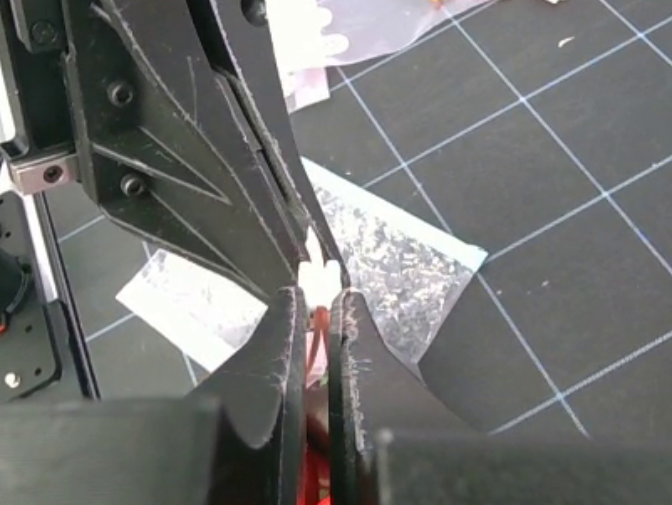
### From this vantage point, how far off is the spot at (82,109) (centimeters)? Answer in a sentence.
As far as I can tell, the spot at (82,109) is 17.3 centimeters from the camera.

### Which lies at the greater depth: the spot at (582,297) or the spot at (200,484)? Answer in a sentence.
Comparing how far the spot at (582,297) and the spot at (200,484) are from the camera, the farther is the spot at (582,297).

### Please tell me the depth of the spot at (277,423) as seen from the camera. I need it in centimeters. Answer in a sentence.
The spot at (277,423) lies at roughly 8.0 centimeters from the camera.

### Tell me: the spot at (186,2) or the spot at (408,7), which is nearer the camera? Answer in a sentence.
In this photo, of the spot at (186,2) and the spot at (408,7), the one closer to the camera is the spot at (186,2).

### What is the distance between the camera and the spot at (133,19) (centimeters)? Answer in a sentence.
Along the camera's viewing axis, the spot at (133,19) is 14.8 centimeters out.

